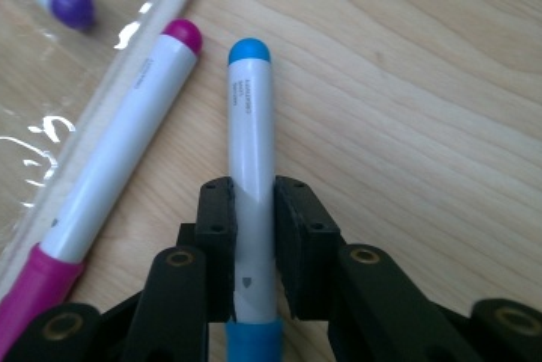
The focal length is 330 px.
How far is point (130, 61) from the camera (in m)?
0.117
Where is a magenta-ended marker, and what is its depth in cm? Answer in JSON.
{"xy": [53, 267], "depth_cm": 10.4}
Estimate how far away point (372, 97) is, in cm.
11.3
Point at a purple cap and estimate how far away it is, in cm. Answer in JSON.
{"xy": [179, 29], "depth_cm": 10.9}
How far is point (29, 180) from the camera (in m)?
0.122
